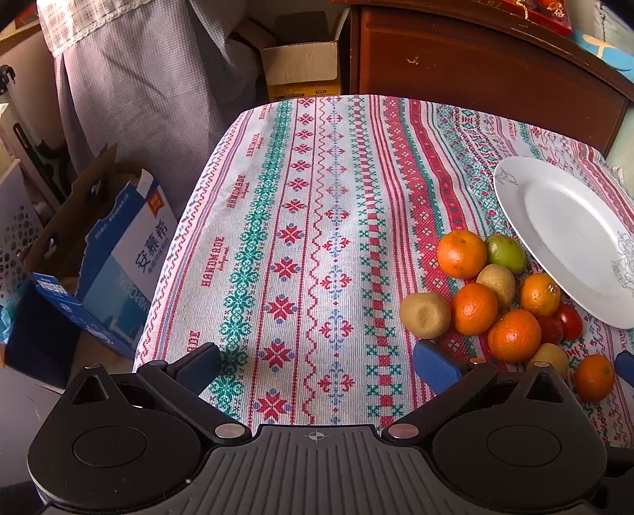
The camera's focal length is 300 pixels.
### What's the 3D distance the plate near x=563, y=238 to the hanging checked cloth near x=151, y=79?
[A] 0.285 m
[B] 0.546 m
B

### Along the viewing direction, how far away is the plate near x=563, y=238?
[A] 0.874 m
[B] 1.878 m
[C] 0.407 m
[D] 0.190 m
D

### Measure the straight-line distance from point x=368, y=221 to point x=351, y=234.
0.017 m

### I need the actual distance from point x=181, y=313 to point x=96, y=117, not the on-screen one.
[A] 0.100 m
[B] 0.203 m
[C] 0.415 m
C

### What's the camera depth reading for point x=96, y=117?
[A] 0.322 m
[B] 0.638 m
A

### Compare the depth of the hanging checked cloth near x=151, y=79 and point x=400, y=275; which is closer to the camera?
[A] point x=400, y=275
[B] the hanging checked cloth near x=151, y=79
A

